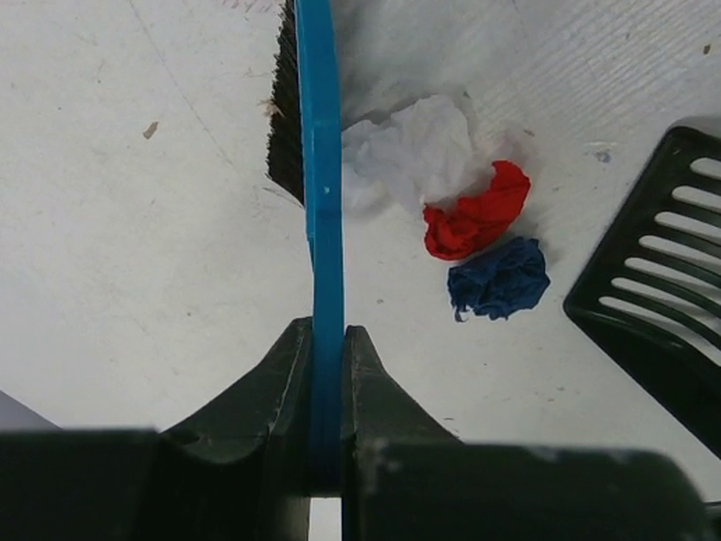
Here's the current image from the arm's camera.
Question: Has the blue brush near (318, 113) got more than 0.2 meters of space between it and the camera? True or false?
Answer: false

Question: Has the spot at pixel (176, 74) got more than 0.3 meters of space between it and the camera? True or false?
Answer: false

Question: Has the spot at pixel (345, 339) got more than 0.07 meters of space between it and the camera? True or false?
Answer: true

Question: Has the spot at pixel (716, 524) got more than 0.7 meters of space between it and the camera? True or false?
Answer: false

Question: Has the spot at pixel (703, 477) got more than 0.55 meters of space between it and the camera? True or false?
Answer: false

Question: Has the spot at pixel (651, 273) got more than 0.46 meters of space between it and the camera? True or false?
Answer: false

